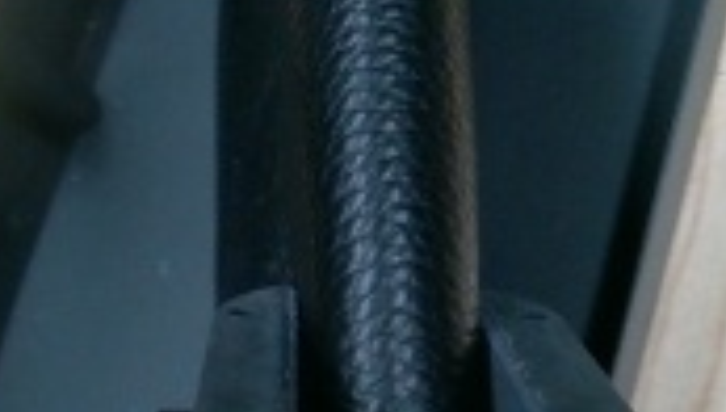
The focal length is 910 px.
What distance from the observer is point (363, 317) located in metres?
0.095

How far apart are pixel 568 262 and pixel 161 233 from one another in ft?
0.303

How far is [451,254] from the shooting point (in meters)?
0.100

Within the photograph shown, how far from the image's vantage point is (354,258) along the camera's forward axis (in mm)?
99

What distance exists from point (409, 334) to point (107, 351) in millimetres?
124

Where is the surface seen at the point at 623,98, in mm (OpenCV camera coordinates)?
(47, -19, 173)

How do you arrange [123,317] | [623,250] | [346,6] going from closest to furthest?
[346,6]
[623,250]
[123,317]

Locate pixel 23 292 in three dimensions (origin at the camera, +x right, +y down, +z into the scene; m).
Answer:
(-0.082, 0.021, 0.214)

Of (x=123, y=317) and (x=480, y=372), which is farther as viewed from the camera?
(x=123, y=317)

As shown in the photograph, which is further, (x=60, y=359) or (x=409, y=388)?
(x=60, y=359)

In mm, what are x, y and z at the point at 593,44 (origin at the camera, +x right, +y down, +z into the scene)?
(43, -30, 180)

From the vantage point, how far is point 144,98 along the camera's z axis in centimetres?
22.3

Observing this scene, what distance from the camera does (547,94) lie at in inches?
7.04

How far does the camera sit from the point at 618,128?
0.560 feet

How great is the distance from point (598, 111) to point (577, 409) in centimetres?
10.2

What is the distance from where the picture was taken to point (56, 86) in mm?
215

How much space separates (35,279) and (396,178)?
140 millimetres

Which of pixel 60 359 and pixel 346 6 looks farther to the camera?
pixel 60 359

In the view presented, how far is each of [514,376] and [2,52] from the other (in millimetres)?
155

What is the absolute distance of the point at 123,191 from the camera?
0.215m

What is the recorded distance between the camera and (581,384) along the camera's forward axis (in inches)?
3.38

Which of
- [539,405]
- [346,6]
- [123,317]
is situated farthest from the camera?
[123,317]
